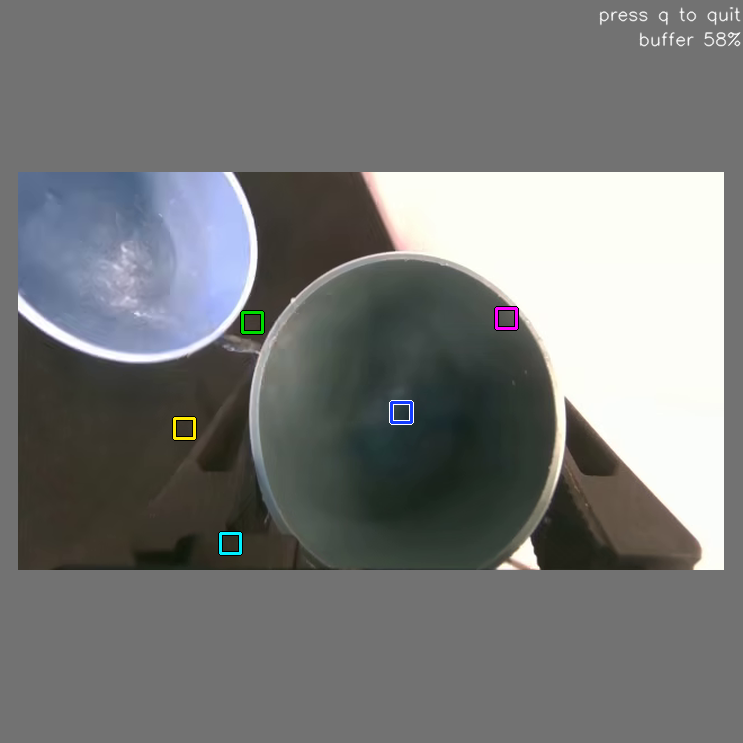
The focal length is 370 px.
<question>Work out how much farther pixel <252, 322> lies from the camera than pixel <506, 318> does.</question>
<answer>18 centimeters</answer>
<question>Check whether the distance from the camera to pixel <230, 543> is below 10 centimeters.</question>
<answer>yes</answer>
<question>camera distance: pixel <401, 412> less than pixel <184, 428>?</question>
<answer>yes</answer>
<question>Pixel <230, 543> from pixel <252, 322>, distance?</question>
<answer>22 centimeters</answer>
